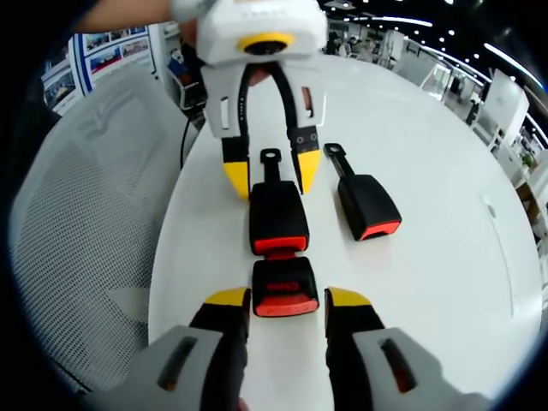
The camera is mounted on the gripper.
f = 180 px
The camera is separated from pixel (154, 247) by 0.19 meters.
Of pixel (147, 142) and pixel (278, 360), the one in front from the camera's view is pixel (278, 360).
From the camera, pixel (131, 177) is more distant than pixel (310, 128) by 0.03 meters.
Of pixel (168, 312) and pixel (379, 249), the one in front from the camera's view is pixel (168, 312).
